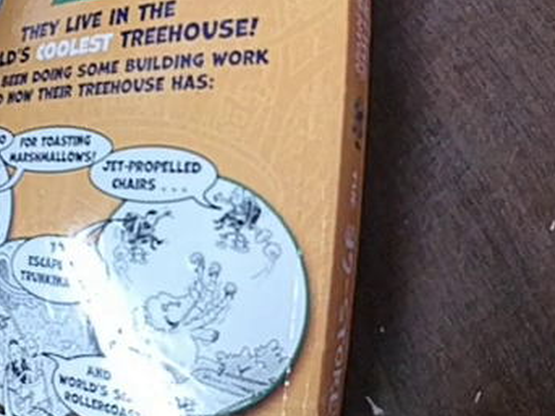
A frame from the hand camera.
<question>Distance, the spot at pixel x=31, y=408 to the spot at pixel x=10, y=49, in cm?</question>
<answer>9.5 centimeters</answer>
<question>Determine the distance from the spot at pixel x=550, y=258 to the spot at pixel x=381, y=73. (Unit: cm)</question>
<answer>5.6 centimeters</answer>
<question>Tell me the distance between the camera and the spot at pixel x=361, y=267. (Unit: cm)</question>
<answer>12.1 centimeters</answer>
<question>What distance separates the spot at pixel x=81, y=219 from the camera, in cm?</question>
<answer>11.9 centimeters</answer>
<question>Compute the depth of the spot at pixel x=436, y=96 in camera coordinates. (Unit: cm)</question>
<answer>11.9 centimeters</answer>
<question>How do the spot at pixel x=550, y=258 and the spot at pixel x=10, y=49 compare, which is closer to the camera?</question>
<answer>The spot at pixel x=550, y=258</answer>
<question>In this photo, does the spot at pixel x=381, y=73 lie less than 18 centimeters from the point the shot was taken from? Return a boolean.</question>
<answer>True</answer>
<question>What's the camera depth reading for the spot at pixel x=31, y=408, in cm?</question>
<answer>12.0 centimeters</answer>
